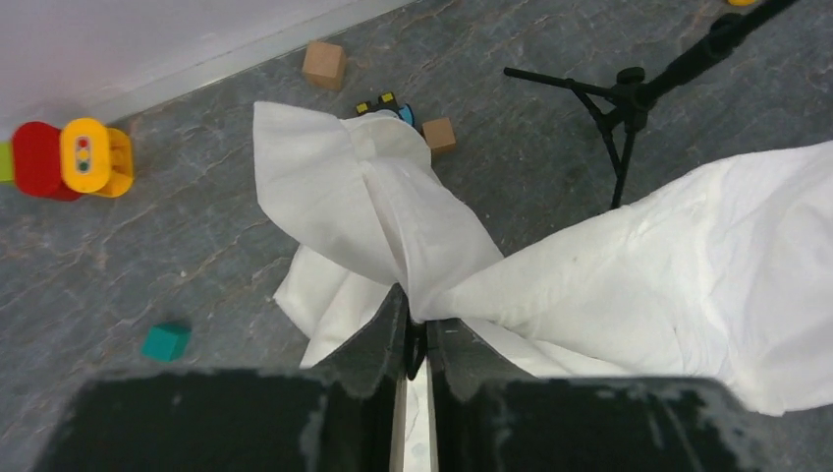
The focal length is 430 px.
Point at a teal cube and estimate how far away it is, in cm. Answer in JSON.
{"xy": [165, 340], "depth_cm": 35.5}
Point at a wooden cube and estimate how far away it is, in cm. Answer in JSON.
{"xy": [323, 65], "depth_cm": 36.9}
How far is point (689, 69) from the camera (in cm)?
27.6
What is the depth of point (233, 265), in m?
0.39
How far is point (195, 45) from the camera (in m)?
0.37
